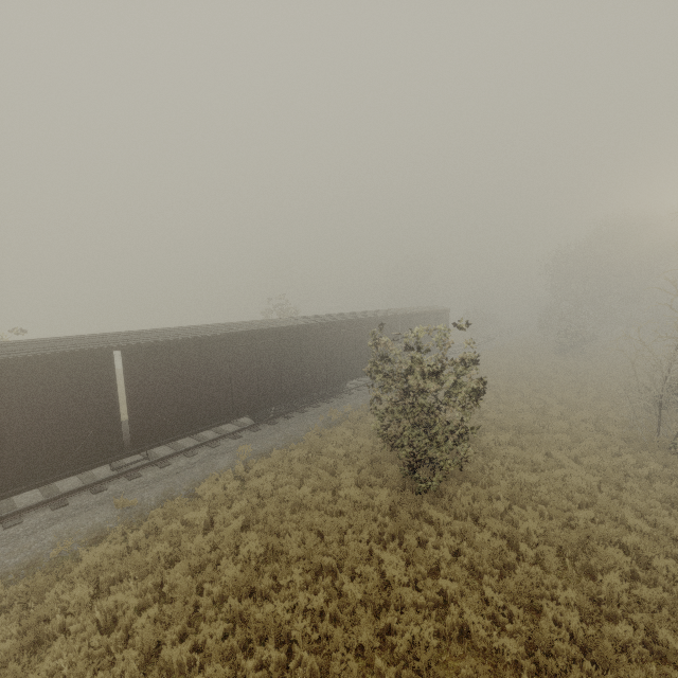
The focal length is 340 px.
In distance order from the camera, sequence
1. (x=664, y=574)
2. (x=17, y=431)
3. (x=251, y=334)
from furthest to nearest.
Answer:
(x=251, y=334) > (x=17, y=431) > (x=664, y=574)

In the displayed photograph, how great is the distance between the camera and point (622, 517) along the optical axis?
9.80 metres

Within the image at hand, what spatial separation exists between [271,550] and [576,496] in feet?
31.1

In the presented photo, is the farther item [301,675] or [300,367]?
[300,367]

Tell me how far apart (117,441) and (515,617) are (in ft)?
38.1

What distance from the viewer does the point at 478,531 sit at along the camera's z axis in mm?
9375

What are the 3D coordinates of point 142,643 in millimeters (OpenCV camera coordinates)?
(-3818, 5917, 6586)

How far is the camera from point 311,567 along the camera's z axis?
8328mm

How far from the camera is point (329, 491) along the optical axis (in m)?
11.6

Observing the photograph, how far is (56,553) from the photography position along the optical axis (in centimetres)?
880

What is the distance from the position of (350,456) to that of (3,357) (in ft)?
37.6

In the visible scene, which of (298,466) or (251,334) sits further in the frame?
(251,334)

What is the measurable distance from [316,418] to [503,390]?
1302 centimetres

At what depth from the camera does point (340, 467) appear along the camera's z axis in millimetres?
12547

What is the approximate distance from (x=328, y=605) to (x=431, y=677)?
7.67ft

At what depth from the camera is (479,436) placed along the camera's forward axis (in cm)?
1608

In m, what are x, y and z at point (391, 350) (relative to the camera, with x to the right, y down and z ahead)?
(1.80, 0.38, 11.66)

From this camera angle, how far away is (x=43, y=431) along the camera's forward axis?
942 cm

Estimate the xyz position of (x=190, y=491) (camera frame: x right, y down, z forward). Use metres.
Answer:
(-5.11, 5.22, 11.63)

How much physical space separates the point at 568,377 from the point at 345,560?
901 inches

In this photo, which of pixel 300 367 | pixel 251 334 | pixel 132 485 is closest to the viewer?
pixel 132 485
